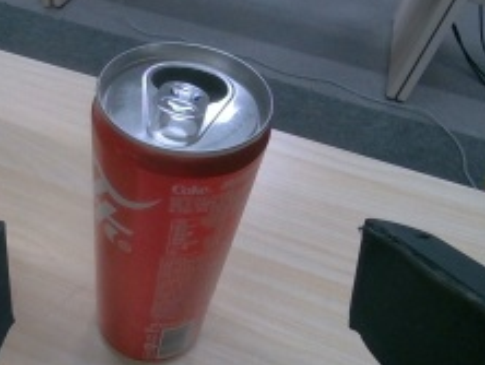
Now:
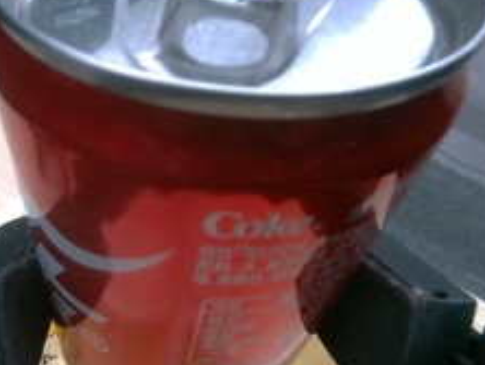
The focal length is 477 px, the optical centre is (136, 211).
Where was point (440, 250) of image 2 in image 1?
hidden
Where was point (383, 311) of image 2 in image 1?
on the gripper
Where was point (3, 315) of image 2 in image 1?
on the gripper
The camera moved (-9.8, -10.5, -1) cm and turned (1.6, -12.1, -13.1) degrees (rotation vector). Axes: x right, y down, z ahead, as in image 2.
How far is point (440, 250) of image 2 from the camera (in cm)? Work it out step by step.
Match in image 1: hidden, so can't triangulate
Estimated depth ~ 117.5 cm
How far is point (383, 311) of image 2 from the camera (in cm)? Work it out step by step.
Match in image 1: it moves with the camera, so can't triangulate
Estimated depth ~ 7.6 cm
